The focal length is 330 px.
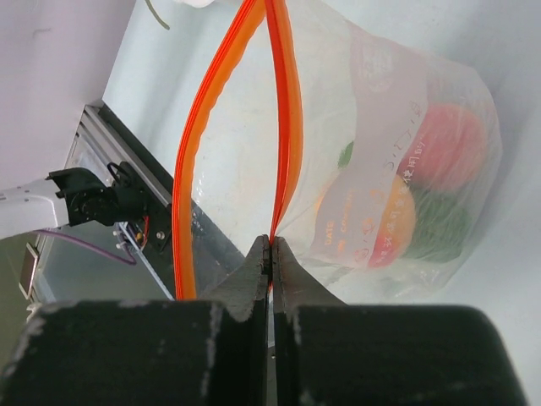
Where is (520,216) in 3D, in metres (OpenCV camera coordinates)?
(0.223, 0.010, 0.297)

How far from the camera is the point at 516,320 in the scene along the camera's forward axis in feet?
0.980

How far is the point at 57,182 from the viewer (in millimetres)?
491

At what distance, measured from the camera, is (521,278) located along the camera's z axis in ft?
0.973

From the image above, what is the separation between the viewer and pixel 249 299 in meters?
0.080

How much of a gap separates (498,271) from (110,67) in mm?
792

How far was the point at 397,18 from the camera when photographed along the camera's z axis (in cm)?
35.8

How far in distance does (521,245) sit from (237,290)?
314mm

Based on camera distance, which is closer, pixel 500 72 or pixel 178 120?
pixel 500 72

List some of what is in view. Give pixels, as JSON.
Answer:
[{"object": "zipper strip", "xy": [283, 127]}, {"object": "fruits", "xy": [452, 144]}]

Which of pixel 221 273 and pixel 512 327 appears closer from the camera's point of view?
pixel 512 327

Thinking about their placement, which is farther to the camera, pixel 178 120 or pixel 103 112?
pixel 103 112

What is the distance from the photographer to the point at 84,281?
0.755 metres

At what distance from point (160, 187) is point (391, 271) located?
42.3 centimetres

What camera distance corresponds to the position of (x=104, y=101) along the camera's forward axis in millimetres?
711

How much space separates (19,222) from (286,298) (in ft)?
1.635

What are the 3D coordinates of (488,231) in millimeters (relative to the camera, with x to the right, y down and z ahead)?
(203, 25, 311)

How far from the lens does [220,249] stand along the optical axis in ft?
1.677
